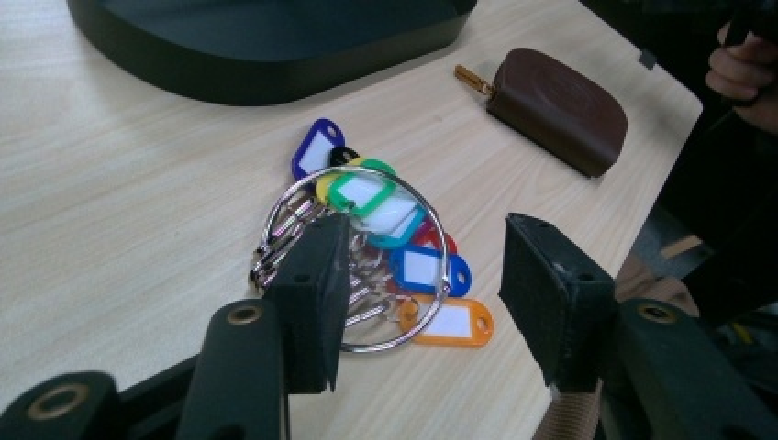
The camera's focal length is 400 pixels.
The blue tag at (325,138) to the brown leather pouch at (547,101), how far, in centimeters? approx. 16.6 centimeters
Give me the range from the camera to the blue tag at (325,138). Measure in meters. approx. 0.210 meters
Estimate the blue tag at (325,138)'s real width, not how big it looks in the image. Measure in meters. approx. 0.015 meters
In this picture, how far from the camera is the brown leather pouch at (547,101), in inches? approx. 11.0 inches
